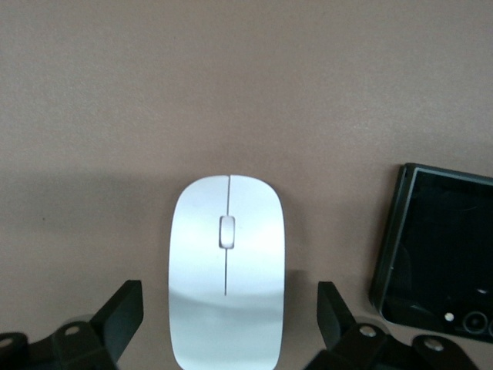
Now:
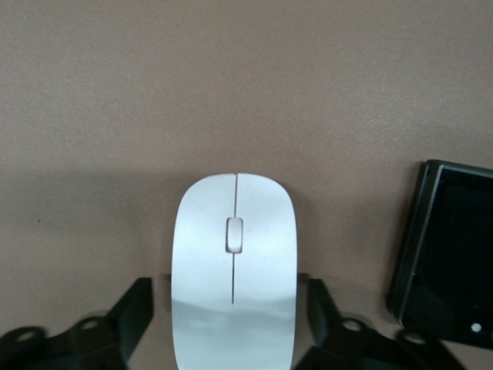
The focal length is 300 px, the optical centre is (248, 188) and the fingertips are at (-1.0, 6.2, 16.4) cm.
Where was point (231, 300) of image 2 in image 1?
[224, 292]
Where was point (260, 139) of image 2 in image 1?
[252, 144]
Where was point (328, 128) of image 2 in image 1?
[314, 133]
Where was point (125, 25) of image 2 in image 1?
[126, 36]
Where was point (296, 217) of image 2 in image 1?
[285, 216]
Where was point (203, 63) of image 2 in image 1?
[199, 73]
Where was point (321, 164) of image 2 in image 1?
[308, 167]
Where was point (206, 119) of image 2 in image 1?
[202, 125]
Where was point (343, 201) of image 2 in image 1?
[328, 201]
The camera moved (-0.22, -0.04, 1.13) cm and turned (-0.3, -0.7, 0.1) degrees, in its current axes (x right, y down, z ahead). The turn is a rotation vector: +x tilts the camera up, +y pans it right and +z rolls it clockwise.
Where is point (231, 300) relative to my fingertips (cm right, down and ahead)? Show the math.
In image 1: (224, 292)
Lens distortion: small
Corrected for the turn = (224, 292) rotated by (0.3, 0.7, -0.1) degrees = (228, 290)
Parallax in y = 290 - 300 = -10 px
Pixels from centre = 290 - 188 = 102 px
Depth = (focal length * move down - pixels from centre * move ahead) / parallax = (300 * (-0.04) - 102 * 1.13) / (-10) = (-12 - 115.26) / (-10) = -127.26 / (-10) = 12.7 cm
Right of the camera = (x - centre x) * depth / focal length = (231 - 248) * 12.7 / 300 = -0.7 cm
Down from the camera = (y - centre y) * depth / focal length = (300 - 188) * 12.7 / 300 = 4.7 cm
Offset = (right, down, depth) - fingertips = (-0.7, 4.7, 12.7) - (-1.0, 6.2, 16.4) = (0.3, -1.5, -3.7) cm
Between the fingers? maybe
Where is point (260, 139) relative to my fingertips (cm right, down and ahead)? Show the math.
In image 1: (252, 144)
Lens distortion: small
Corrected for the turn = (252, 144) rotated by (0.3, 0.7, -0.1) degrees = (256, 142)
Parallax in x = 256 - 260 = -4 px, too small to triangulate
Depth ~ 14.7 cm
Right of the camera = (x - centre x) * depth / focal length = (260 - 248) * 14.7 / 300 = 0.6 cm
Down from the camera = (y - centre y) * depth / focal length = (139 - 188) * 14.7 / 300 = -2.4 cm
Offset = (right, down, depth) - fingertips = (0.6, -2.4, 14.7) - (-1.0, 6.2, 16.4) = (1.6, -8.6, -1.7) cm
Between the fingers? no
